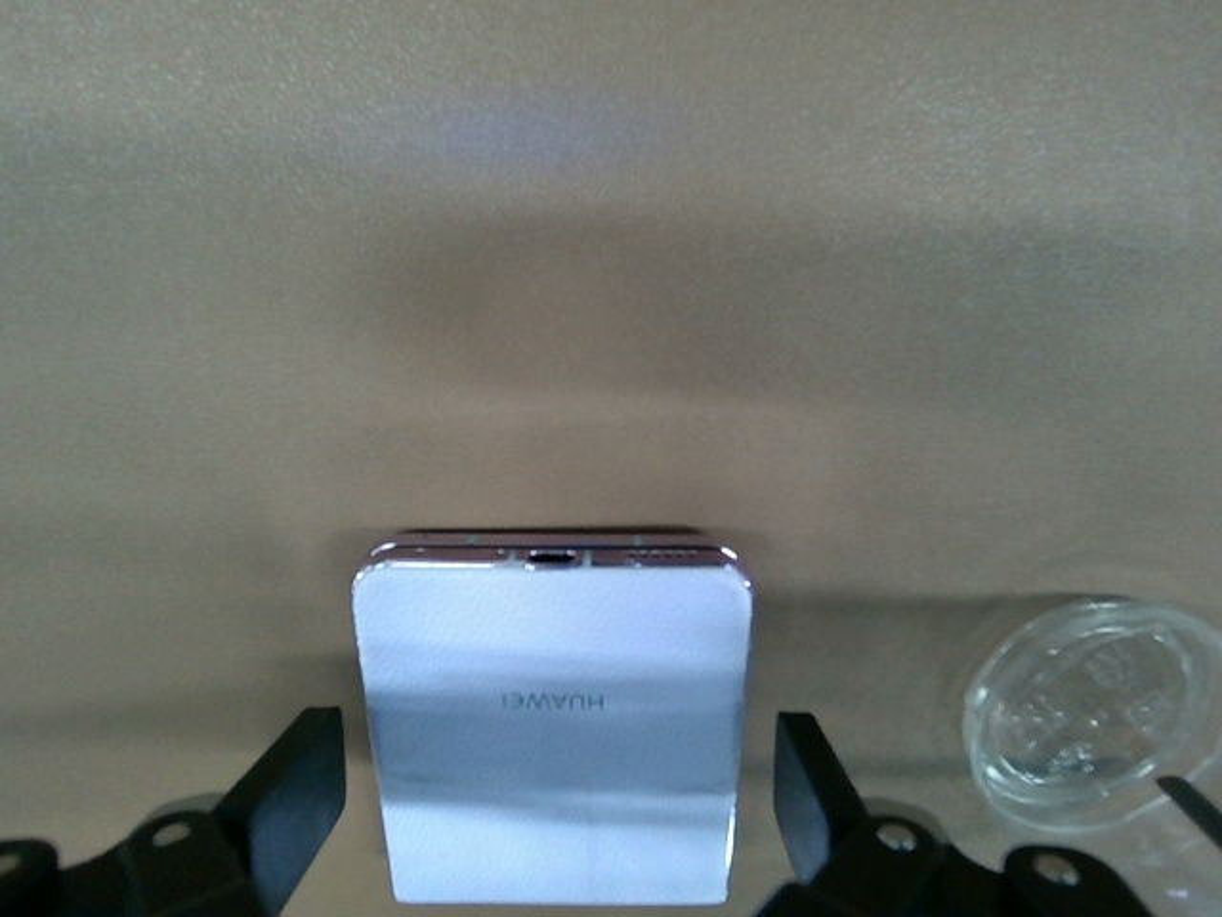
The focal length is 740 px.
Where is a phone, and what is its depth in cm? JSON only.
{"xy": [554, 673], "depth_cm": 14.2}
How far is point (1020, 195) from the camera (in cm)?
13.3
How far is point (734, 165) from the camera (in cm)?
12.9
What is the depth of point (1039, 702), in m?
0.170
